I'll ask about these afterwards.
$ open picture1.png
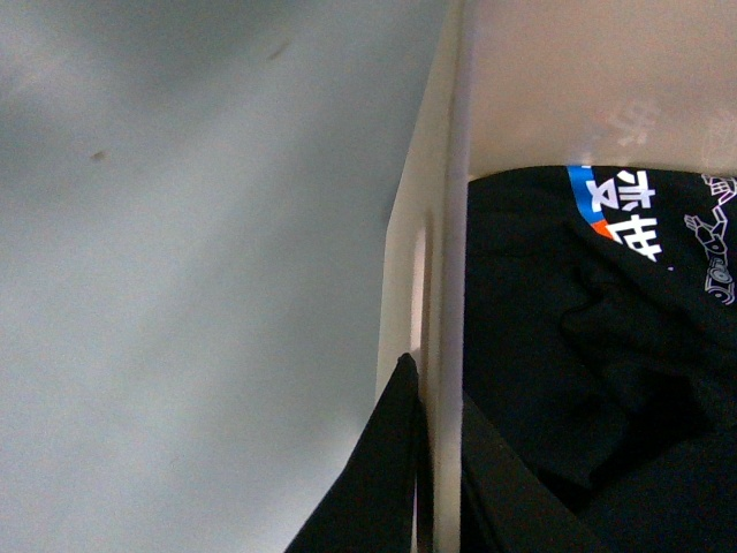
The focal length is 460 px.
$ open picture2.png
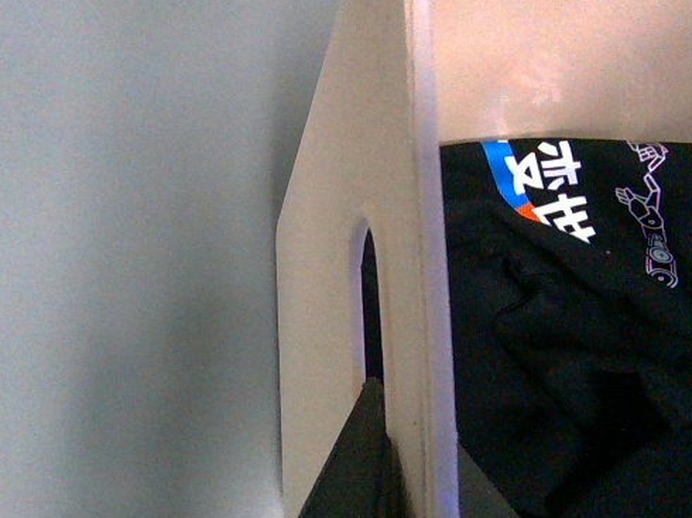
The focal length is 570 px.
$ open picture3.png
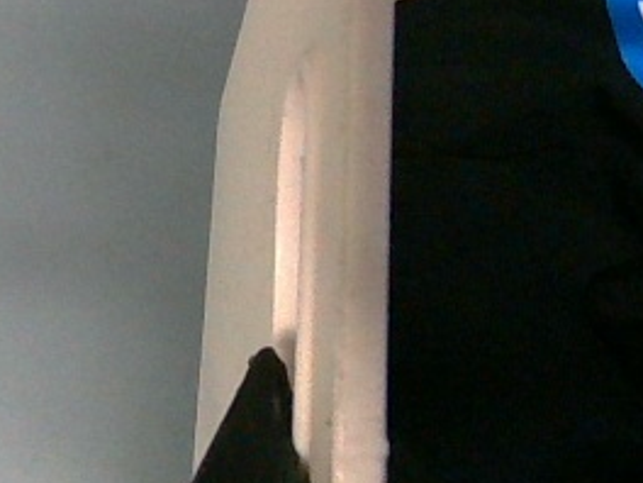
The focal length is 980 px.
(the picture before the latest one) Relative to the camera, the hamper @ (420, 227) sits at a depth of 67 mm.
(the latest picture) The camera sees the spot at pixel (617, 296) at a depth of 264 mm.
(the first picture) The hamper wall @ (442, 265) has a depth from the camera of 70 mm.
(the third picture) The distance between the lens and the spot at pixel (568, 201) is 270 mm.
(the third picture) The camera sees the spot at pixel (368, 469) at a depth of 69 mm.
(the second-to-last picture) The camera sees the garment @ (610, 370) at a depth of 245 mm.
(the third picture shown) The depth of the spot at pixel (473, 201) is 267 mm.
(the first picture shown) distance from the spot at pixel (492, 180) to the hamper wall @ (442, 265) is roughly 205 mm
